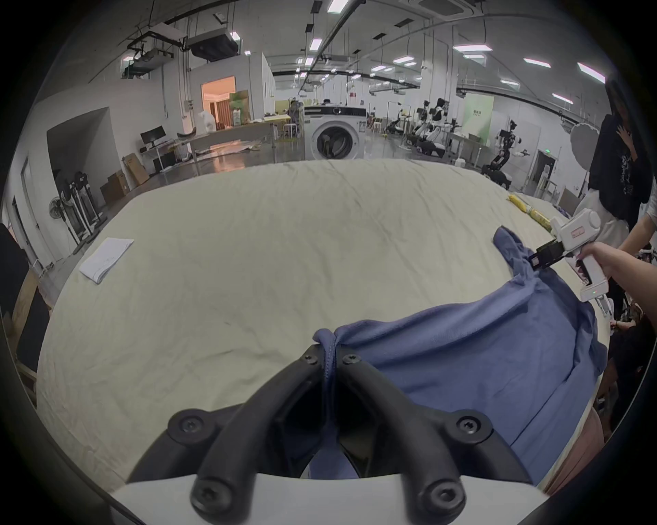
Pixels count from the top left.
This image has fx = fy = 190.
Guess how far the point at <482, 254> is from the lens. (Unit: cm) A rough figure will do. 32 centimetres.
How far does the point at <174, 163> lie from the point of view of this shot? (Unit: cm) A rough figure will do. 373 centimetres.
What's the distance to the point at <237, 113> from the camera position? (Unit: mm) 1095 millimetres.
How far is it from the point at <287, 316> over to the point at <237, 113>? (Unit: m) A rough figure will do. 1.64 metres.
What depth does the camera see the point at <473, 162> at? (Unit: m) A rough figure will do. 3.88 metres.
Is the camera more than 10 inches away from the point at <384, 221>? Yes.
